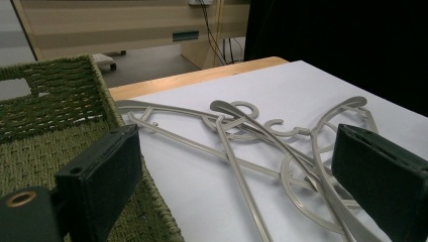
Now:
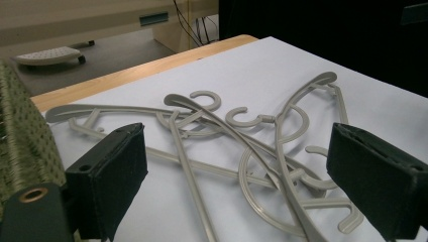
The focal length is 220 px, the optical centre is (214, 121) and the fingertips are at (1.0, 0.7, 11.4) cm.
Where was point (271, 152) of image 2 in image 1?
[308, 160]
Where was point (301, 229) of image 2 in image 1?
[340, 227]
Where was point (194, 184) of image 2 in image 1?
[242, 178]
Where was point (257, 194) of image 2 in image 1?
[297, 194]
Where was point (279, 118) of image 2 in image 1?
[314, 131]
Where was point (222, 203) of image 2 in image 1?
[263, 198]
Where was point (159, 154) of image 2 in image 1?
[210, 151]
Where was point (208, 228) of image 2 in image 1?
[256, 216]
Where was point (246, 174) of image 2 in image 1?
[288, 176]
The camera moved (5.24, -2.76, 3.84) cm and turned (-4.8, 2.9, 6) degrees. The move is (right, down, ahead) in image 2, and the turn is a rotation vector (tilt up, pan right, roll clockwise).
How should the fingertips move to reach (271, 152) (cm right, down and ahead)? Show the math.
Match in image 1: (308, 160)
Lens distortion: small
With the camera's turn undone = (308, 160) rotated by (4.8, -2.9, -6) degrees = (297, 132)
Shift in x = 297 - 271 = 26 px
Pixels from centre = 297 - 214 = 83 px
Depth = (focal length * move right - pixels from centre * move ahead) / shift = (220 * 5.24 - 83 * 3.84) / 26 = (1152.8 - 318.72) / 26 = 834.08 / 26 = 32.1 cm
Right of the camera = (x - centre x) * depth / focal length = (271 - 214) * 32.1 / 220 = 8.3 cm
Down from the camera = (y - centre y) * depth / focal length = (152 - 121) * 32.1 / 220 = 4.5 cm
Offset = (right, down, depth) - fingertips = (8.3, 4.5, 32.1) - (1.0, 0.7, 11.4) = (7.3, 3.8, 20.7) cm
Is that point where the fingertips would close? no
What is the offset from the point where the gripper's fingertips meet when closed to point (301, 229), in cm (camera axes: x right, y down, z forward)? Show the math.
Match in image 1: (340, 227)
Lens distortion: small
With the camera's turn undone = (340, 227) rotated by (4.8, -2.9, -6) degrees = (331, 190)
Shift in y = 190 - 229 = -39 px
Pixels from centre = 190 - 121 = 69 px
Depth = (focal length * move down - pixels from centre * move ahead) / shift = (220 * (-2.76) - 69 * 3.84) / (-39) = (-607.2 - 264.96) / (-39) = -872.16 / (-39) = 22.4 cm
Right of the camera: about 9.0 cm
Down from the camera: about 11.2 cm
Offset = (right, down, depth) - fingertips = (9.0, 11.2, 22.4) - (1.0, 0.7, 11.4) = (8.0, 10.5, 11.0) cm
Is that point where the fingertips would close? no
